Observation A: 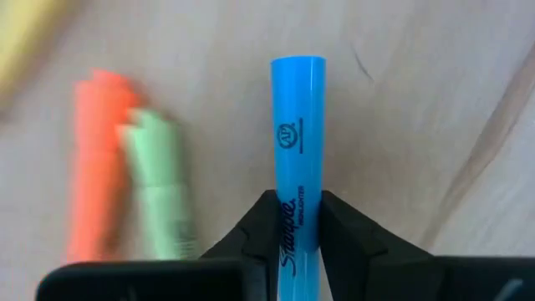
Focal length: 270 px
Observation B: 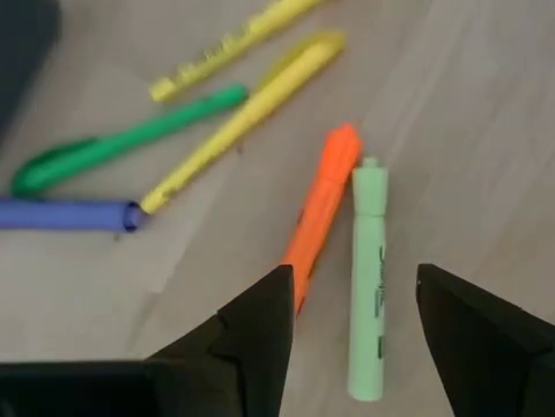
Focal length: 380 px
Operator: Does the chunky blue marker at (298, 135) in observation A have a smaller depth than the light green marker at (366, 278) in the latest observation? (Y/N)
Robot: Y
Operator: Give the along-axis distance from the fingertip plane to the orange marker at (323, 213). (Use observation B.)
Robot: approximately 3.4 in
